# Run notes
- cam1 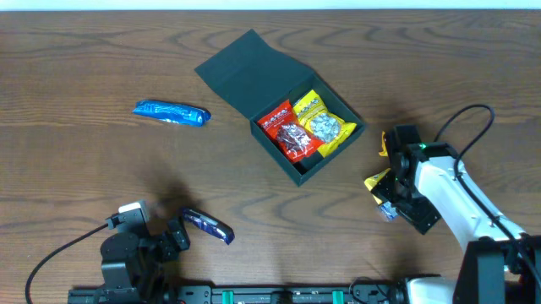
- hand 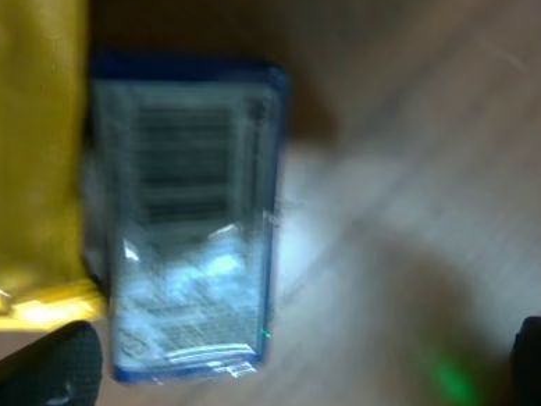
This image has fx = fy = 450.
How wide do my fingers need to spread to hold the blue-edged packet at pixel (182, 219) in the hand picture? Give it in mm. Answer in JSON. {"result_mm": 38}
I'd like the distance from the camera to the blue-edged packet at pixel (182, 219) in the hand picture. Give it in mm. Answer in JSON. {"result_mm": 96}
